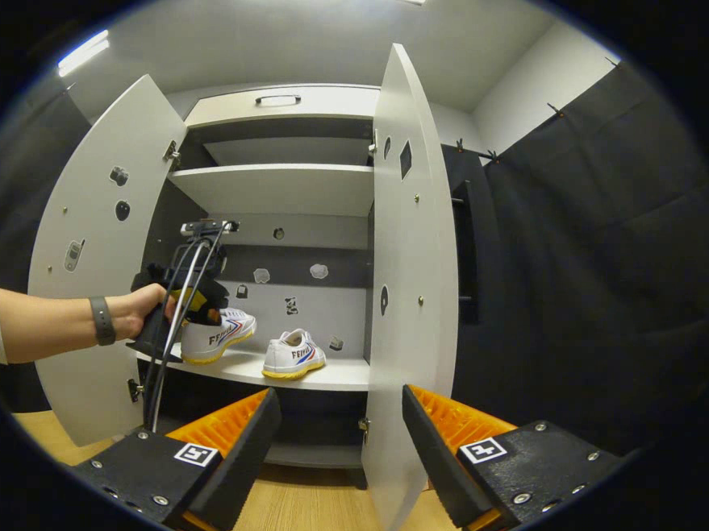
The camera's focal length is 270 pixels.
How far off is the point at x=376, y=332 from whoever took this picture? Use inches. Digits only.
14.8
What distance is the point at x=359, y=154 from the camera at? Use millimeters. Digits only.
682
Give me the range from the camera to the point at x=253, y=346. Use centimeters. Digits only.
63.8
